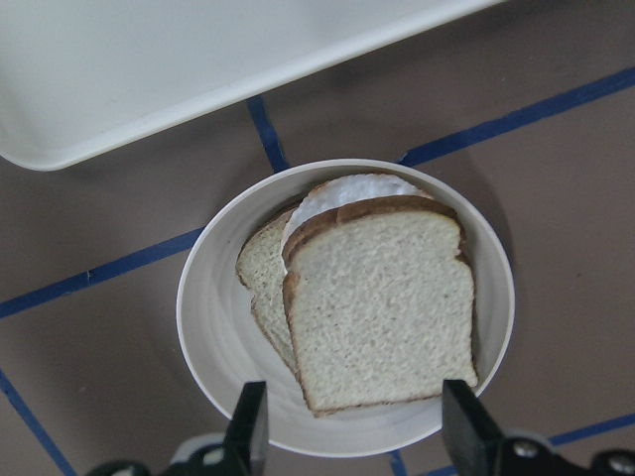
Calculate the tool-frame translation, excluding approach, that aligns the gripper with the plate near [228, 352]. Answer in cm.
Left by 7.1 centimetres, down by 3.1 centimetres.
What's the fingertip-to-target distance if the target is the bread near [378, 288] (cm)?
9.1 centimetres.
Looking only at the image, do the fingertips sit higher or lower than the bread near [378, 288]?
Lower.
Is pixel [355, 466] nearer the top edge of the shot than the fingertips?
No.
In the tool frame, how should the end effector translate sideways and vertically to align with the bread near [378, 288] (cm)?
Right by 1.9 centimetres, up by 2.2 centimetres.
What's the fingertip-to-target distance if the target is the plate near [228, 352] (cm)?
15.5 centimetres.
